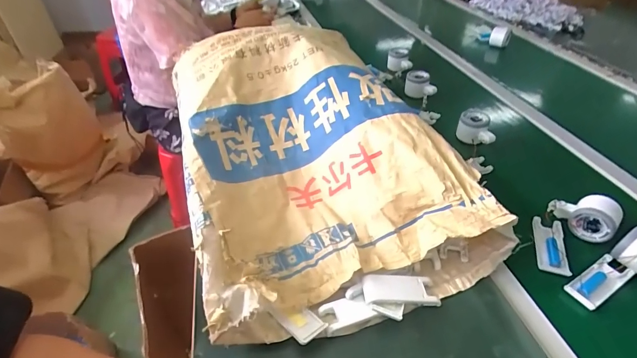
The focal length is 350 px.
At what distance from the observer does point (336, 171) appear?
56.8 cm

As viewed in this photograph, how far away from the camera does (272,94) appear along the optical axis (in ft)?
2.225

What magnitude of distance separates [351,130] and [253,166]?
0.181m

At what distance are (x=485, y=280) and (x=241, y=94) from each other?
1.652 ft

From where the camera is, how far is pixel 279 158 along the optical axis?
24.58 inches

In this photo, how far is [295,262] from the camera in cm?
50.7

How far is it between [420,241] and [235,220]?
0.861 ft

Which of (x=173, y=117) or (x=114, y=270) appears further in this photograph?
(x=114, y=270)

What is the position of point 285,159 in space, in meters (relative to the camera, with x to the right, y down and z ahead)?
(-0.059, -0.035, 0.623)

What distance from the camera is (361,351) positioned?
43.0 cm

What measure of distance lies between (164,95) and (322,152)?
78.8 cm

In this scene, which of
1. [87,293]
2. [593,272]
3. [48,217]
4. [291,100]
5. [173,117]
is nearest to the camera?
[593,272]

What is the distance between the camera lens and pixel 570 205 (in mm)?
579

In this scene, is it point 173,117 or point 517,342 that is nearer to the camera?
point 517,342

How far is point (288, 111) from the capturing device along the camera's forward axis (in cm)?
66.6

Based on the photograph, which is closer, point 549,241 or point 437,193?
point 437,193

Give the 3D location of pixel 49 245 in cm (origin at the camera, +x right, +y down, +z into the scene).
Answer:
(-114.8, 28.4, 149.1)

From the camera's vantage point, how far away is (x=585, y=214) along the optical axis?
0.542m

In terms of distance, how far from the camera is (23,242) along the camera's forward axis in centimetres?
143.3

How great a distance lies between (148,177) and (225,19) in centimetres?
121.2

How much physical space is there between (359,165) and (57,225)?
1.756 metres

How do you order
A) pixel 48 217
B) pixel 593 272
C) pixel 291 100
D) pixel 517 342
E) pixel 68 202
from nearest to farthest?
pixel 517 342
pixel 593 272
pixel 291 100
pixel 48 217
pixel 68 202

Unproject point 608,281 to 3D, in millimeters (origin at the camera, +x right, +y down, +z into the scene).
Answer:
(407, 144, 491)
